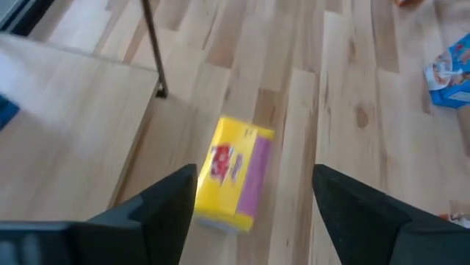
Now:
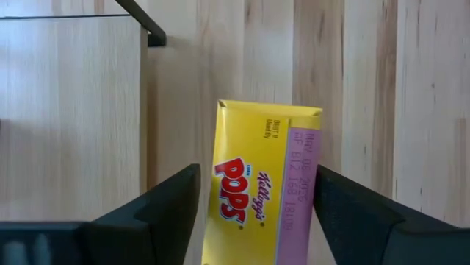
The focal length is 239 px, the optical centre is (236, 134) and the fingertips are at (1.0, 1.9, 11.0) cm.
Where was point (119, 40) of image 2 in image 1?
[139, 83]
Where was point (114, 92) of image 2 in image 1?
[123, 113]
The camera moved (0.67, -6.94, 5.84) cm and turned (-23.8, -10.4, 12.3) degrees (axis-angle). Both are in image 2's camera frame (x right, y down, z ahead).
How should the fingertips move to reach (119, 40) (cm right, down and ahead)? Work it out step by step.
Same point in image 1: (139, 83)
Lens distortion: small
Corrected for the turn = (139, 83) rotated by (23.8, 10.4, -12.3) degrees = (154, -8)
Disparity in y = -8 - 40 = -48 px
Pixels from centre = -8 - 134 = -142 px
Depth = (focal length * move down - pixels from centre * move ahead) / disparity = (239 * (-6.94) - (-142) * 5.84) / (-48) = (-1658.66 - (-829.28)) / (-48) = -829.38 / (-48) = 17.3 cm
Right of the camera: about -8.6 cm
Down from the camera: about -6.9 cm
From the fingertips = (right, down, depth) - fingertips = (-8.6, -6.9, 17.3) - (1.0, 1.9, 11.0) = (-9.6, -8.8, 6.3) cm
Between the fingers? no
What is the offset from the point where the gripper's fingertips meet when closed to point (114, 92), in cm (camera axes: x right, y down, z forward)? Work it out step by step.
Same point in image 1: (123, 113)
Lens distortion: small
Corrected for the turn = (123, 113) rotated by (23.8, 10.4, -12.3) degrees = (151, 31)
Disparity in y = 31 - 92 = -61 px
Pixels from centre = 31 - 134 = -103 px
Depth = (focal length * move down - pixels from centre * move ahead) / disparity = (239 * (-6.94) - (-103) * 5.84) / (-61) = (-1658.66 - (-601.52)) / (-61) = -1057.14 / (-61) = 17.3 cm
Right of the camera = (x - centre x) * depth / focal length = (114 - 236) * 17.3 / 239 = -8.8 cm
Down from the camera = (y - centre y) * depth / focal length = (92 - 134) * 17.3 / 239 = -3.0 cm
From the fingertips = (right, down, depth) - fingertips = (-8.8, -3.0, 17.3) - (1.0, 1.9, 11.0) = (-9.8, -4.9, 6.3) cm
Between the fingers? no
